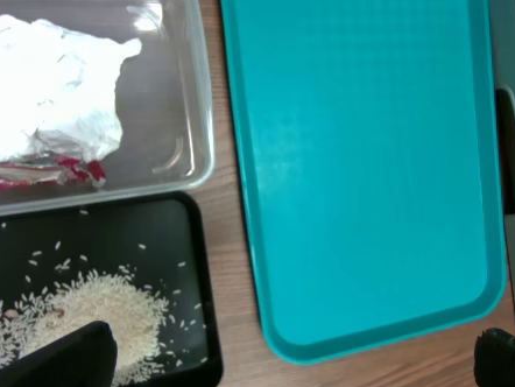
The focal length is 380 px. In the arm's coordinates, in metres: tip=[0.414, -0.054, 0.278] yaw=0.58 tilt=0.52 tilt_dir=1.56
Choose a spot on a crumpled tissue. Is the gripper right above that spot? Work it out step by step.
Crumpled tissue: at (28, 85)
Spot straight below the gripper: (207, 235)
Offset right in the image ≈ -0.135 m
Offset up in the image ≈ 0.120 m
Image right, in the arm's axes = (cos(yaw), sin(yaw)) = (cos(0.58), sin(0.58)) = (0.836, 0.548)
Image up, in the arm's axes = (-sin(yaw), cos(yaw)) = (-0.548, 0.836)
Move = offset right * image right + offset up * image up = -0.135 * (0.836, 0.548) + 0.120 * (-0.548, 0.836) = (-0.179, 0.026) m
New position = tip + move = (0.414, -0.054) + (-0.179, 0.026) = (0.235, -0.028) m
Distance to move = sqrt((-0.179)^2 + 0.026^2) = 0.181 m
Lined up (within 0.02 m)? 0.181 >= 0.02, so no
